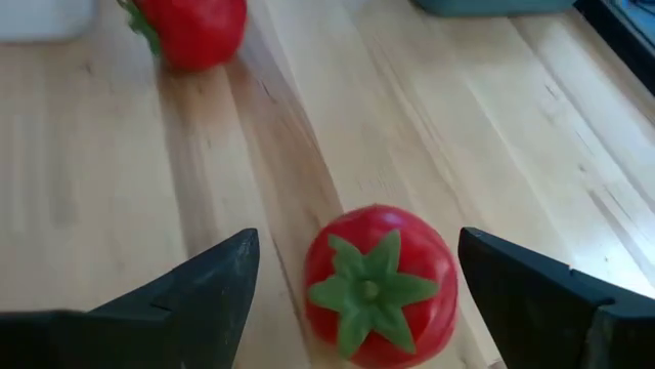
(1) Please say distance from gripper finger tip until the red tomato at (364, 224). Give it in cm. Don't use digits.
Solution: two centimetres
